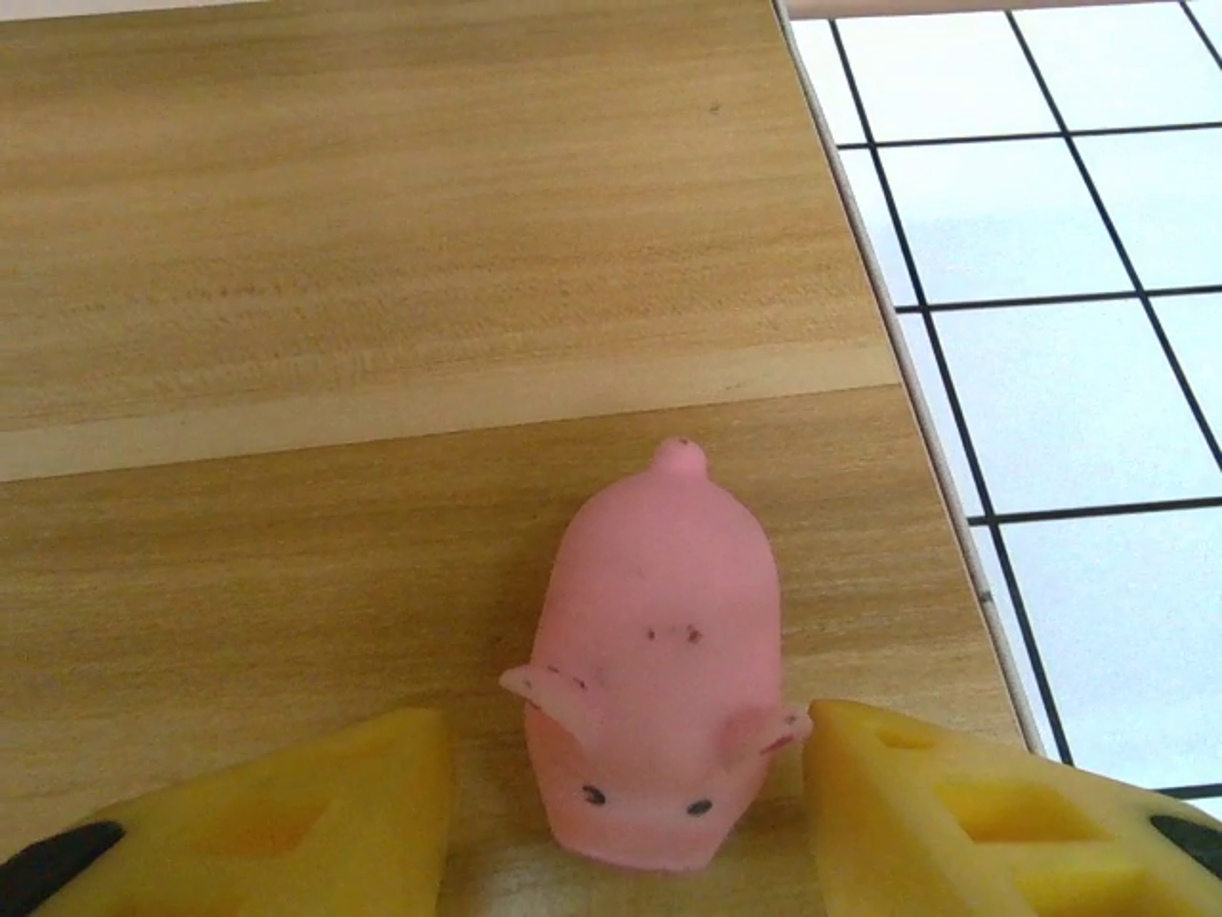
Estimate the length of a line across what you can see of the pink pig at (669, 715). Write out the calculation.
Actual size ≈ 4.2 cm
Opposite edges: (595, 494), (716, 853)
Apparent size = √((716 − 595)² + (853 − 494)²) = 379 px
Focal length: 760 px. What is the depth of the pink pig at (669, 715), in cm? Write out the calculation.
Depth = focal length × actual size ÷ apparent size = 760 × 4.2 ÷ 379 = 8.4 cm
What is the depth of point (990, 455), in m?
0.301
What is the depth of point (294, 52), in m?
0.163
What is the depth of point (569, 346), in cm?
12.9
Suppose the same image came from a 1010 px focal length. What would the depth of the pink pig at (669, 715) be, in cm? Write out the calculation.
Depth = focal length × actual size ÷ apparent size = 1010 × 4.2 ÷ 379 = 11.2 cm
